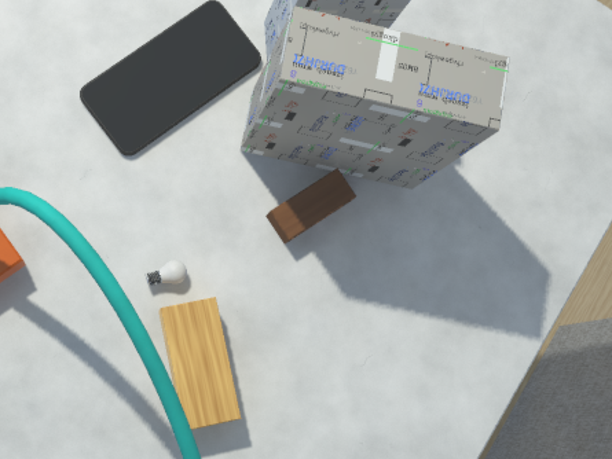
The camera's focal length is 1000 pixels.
(1) Out of the bulb at (x=168, y=274) and the spot at pixel (x=83, y=256), which is closer in?
A) the spot at pixel (x=83, y=256)
B) the bulb at (x=168, y=274)
Solution: A) the spot at pixel (x=83, y=256)
(2) what depth is the block at (x=200, y=362) at
A) 0.571 metres
B) 1.174 metres
C) 0.819 metres
Solution: C) 0.819 metres
(3) What's the spatial distance between the block at (x=200, y=362) and the bulb at (x=168, y=274)?
A) 0.038 metres
B) 0.009 metres
C) 0.081 metres
D) 0.018 metres
Solution: C) 0.081 metres
(4) Tell me the distance between the spot at pixel (x=169, y=267) and the spot at pixel (x=297, y=224).
A) 0.013 metres
B) 0.056 metres
C) 0.116 metres
D) 0.027 metres
Solution: C) 0.116 metres
(5) how far away is the spot at pixel (x=318, y=165) from the camera in this shot
A) 0.599 metres
B) 0.893 metres
Solution: B) 0.893 metres
(6) Looking at this photo, what's the depth of the spot at pixel (x=252, y=151)?
A) 0.887 metres
B) 0.529 metres
Solution: A) 0.887 metres
(7) Report the depth value at the spot at pixel (x=169, y=267).
A) 1.697 metres
B) 0.842 metres
C) 3.420 metres
D) 6.893 metres
Solution: B) 0.842 metres
(8) How far are the spot at pixel (x=83, y=256) and the spot at pixel (x=146, y=138) from each other?
A) 0.222 metres
B) 0.112 metres
Solution: A) 0.222 metres
